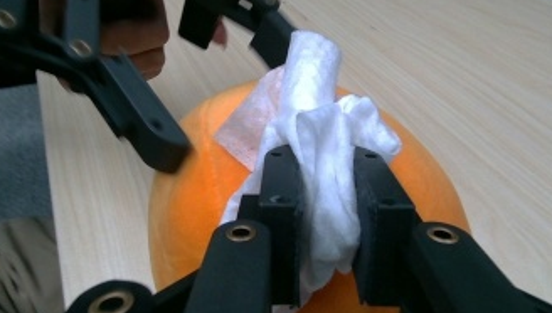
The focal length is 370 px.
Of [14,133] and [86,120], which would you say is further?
[14,133]

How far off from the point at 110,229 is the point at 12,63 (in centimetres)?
13.7

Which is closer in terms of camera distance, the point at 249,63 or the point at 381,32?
the point at 249,63

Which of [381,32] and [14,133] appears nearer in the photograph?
[381,32]

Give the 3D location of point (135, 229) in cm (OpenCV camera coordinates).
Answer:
(-8.8, 4.6, 23.2)

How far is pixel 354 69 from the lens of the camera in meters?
0.351

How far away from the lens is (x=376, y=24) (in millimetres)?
414

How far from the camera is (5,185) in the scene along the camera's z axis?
1.130 m

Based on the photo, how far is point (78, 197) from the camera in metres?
0.250

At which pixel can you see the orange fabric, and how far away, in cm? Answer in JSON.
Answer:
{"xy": [197, 199], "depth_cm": 9.9}

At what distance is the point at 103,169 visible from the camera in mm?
268

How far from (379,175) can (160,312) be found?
0.051 meters

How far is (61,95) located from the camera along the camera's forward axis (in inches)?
12.95

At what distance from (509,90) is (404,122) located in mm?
115

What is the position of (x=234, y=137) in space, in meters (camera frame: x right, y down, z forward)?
(-0.012, -0.006, 0.107)

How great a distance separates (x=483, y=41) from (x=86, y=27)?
0.399 metres

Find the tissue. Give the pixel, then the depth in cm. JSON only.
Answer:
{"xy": [318, 174], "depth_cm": 8.3}

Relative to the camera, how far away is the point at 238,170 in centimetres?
10.3

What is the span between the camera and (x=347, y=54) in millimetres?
370
